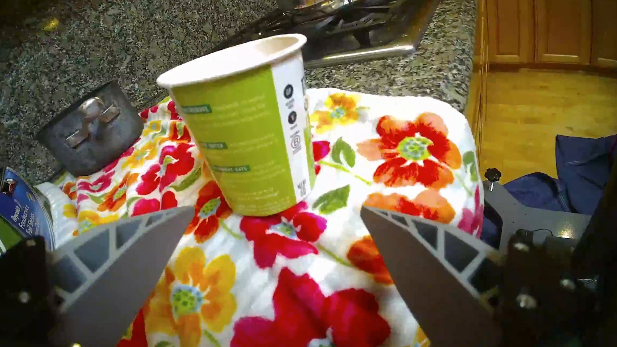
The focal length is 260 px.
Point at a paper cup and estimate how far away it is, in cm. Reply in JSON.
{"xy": [239, 96], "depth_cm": 11.8}
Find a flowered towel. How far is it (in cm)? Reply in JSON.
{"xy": [282, 309], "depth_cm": 11.7}
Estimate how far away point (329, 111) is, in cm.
24.3
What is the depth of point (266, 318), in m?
0.117
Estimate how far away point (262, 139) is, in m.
0.131
